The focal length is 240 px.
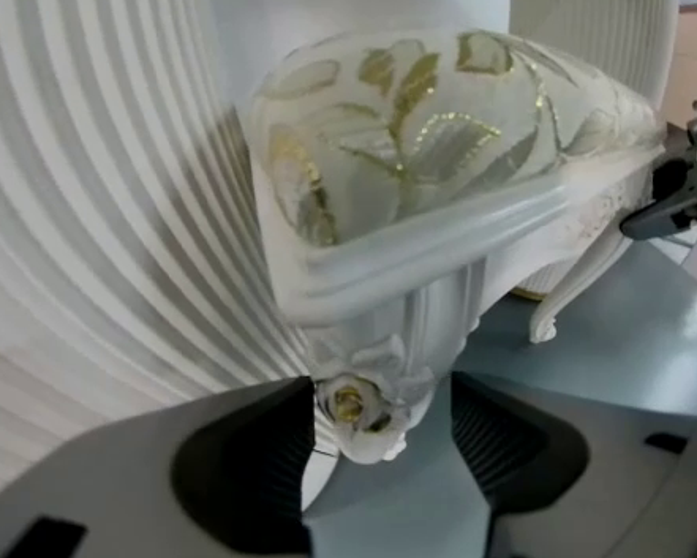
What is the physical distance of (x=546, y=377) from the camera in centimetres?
31.8

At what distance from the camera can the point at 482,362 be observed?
35.3 cm

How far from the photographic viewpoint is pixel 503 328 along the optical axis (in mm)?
377

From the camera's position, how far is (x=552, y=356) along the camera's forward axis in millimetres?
333

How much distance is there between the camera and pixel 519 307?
1.288 ft
